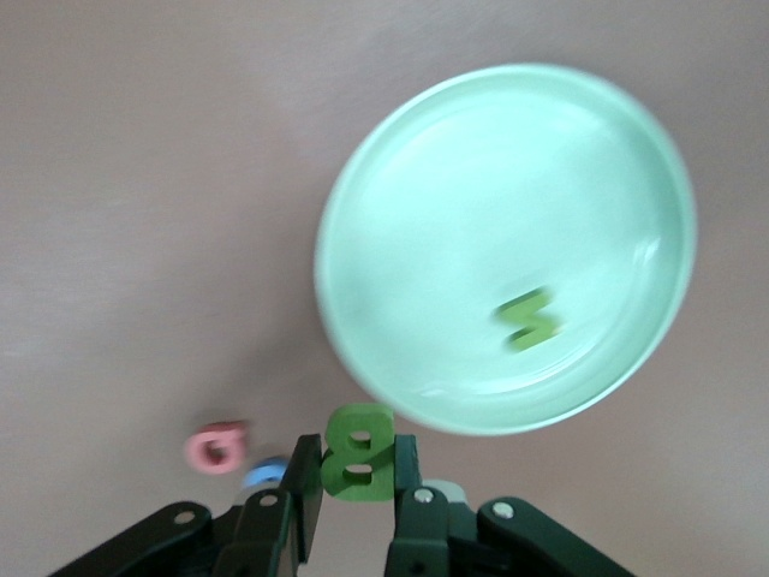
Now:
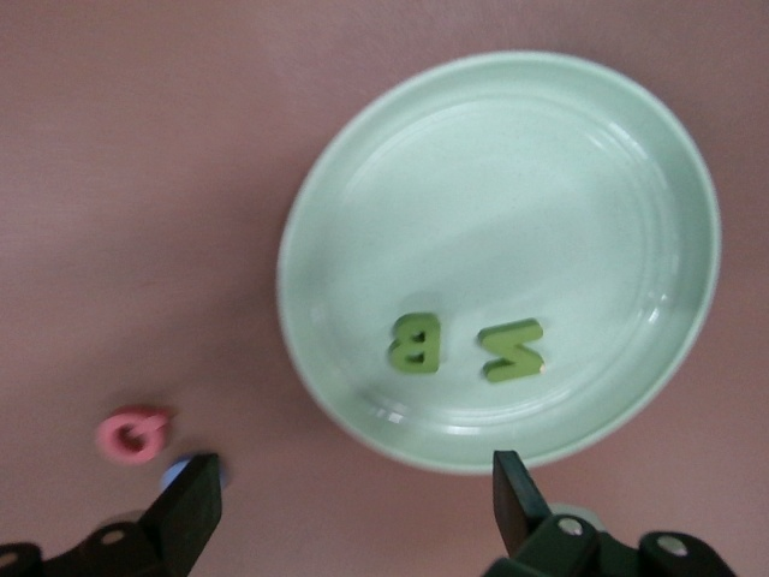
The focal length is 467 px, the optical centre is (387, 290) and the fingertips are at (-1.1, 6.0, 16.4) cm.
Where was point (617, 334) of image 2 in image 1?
[620, 289]
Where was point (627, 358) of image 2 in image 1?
[633, 309]
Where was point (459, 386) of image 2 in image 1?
[487, 359]
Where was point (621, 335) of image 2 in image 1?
[624, 289]
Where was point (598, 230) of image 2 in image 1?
[583, 201]
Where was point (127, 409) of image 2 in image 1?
[208, 427]
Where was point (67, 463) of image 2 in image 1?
[165, 481]
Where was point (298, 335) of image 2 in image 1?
[350, 336]
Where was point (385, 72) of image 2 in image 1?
[376, 108]
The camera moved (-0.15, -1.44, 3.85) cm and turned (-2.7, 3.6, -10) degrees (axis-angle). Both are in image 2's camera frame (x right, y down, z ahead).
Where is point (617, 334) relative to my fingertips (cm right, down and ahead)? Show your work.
Match in image 1: (620, 289)
Lens distortion: small
With the camera's turn undone = (620, 289) rotated by (2.7, -3.6, 10) degrees = (583, 304)
Disparity in x = 583 - 617 = -34 px
Pixels from centre = 583 - 387 = 196 px
Depth = (focal length * move right - pixels from centre * move ahead) / disparity = (467 * (-0.15) - 196 * 3.85) / (-34) = (-70.05 - 754.6) / (-34) = -824.65 / (-34) = 24.3 cm
Right of the camera = (x - centre x) * depth / focal length = (617 - 387) * 24.3 / 467 = 12.0 cm
Down from the camera = (y - centre y) * depth / focal length = (334 - 290) * 24.3 / 467 = 2.3 cm
Offset = (right, down, depth) - fingertips = (12.0, 2.3, 24.3) - (-1.1, 6.0, 16.4) = (13.1, -3.7, 7.9) cm
Between the fingers? no
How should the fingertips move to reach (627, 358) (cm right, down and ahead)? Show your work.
Match in image 1: (633, 309)
Lens distortion: small
With the camera's turn undone = (633, 309) rotated by (2.7, -3.6, 10) degrees = (591, 325)
Disparity in x = 591 - 627 = -36 px
Pixels from centre = 591 - 387 = 204 px
Depth = (focal length * move right - pixels from centre * move ahead) / disparity = (467 * (-0.15) - 204 * 3.85) / (-36) = (-70.05 - 785.4) / (-36) = -855.45 / (-36) = 23.8 cm
Right of the camera ~ 12.4 cm
Down from the camera ~ 3.5 cm
Offset = (right, down, depth) - fingertips = (12.4, 3.5, 23.8) - (-1.1, 6.0, 16.4) = (13.5, -2.5, 7.4) cm
Between the fingers? no
